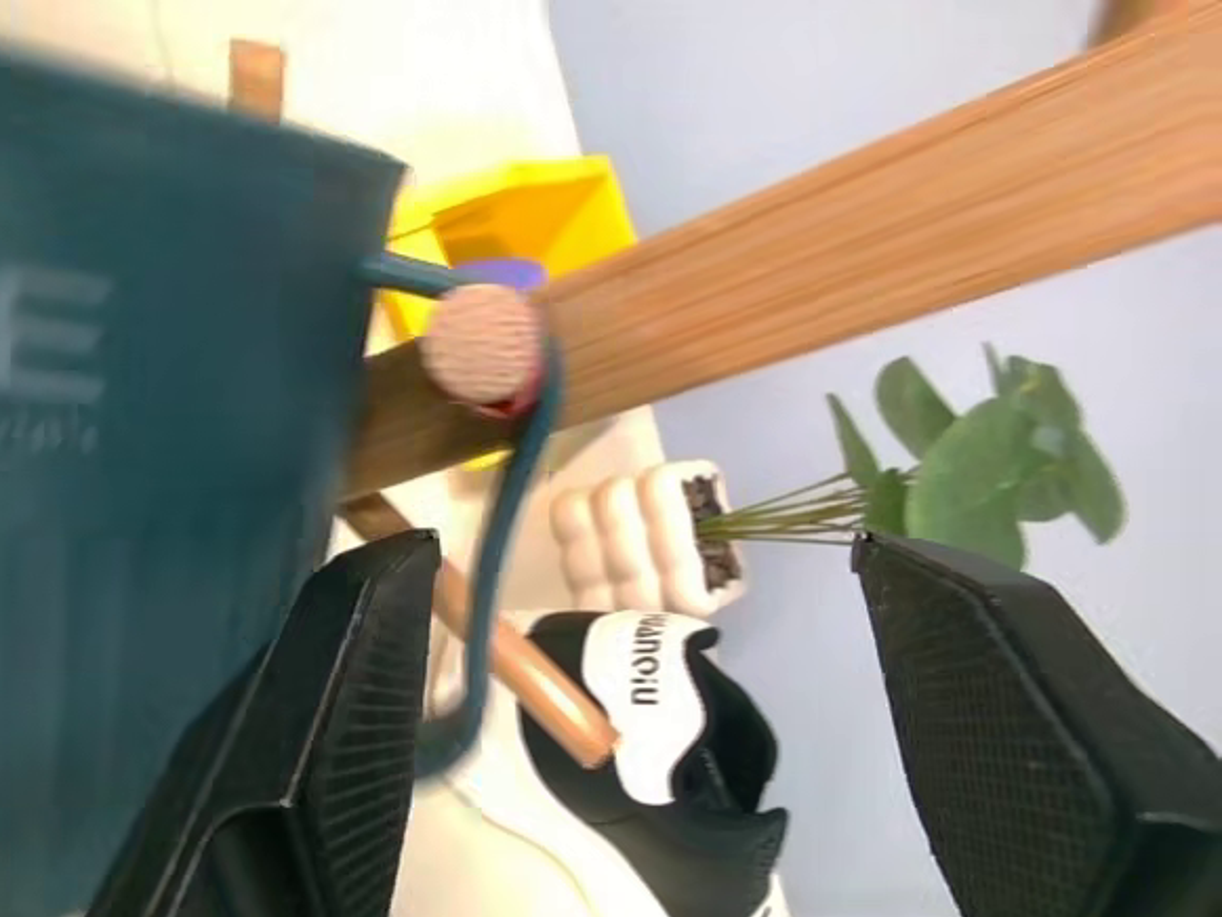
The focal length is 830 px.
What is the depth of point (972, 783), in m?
0.073
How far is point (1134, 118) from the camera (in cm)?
9.1
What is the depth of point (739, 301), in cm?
11.4
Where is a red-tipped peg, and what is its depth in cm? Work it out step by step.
Location: (484, 343)
Edge pixels: (462, 403), (502, 285)
Size in pixels = √((502 - 462)² + (403 - 285)²) = 125 px
Physical size ≈ 1.7 cm
Distance = focal length × physical size / size in pixels = 830 × 1.7 / 125 = 11.3 cm
